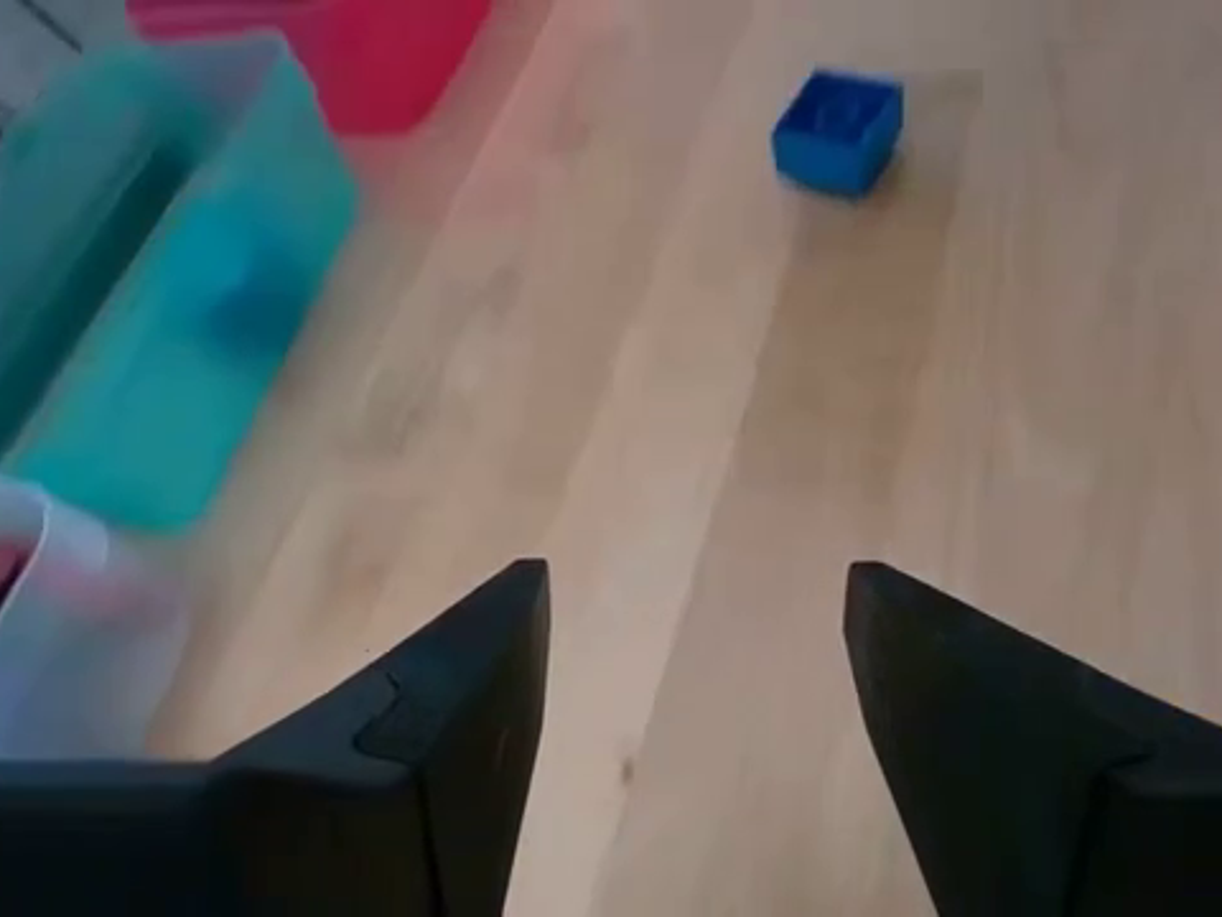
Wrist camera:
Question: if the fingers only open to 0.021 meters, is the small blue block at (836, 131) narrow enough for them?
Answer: No.

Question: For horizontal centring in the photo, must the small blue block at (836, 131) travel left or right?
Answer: left

